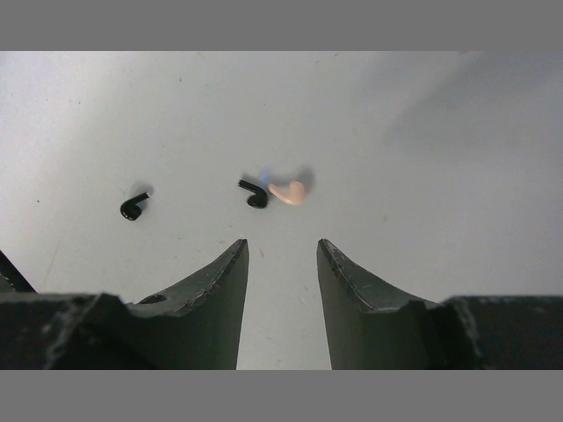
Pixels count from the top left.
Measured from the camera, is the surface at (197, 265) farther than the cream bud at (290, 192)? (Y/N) Y
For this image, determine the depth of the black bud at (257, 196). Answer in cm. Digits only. 23.4
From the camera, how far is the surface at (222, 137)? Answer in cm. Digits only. 23.9
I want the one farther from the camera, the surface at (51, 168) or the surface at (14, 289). surface at (14, 289)
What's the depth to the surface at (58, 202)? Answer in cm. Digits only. 28.6
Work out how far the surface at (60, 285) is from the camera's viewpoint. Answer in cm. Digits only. 30.7
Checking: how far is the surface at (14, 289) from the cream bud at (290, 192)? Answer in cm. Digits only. 34.0
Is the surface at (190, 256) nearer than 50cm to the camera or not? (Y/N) Y
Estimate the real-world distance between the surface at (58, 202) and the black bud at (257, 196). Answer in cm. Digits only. 21.3
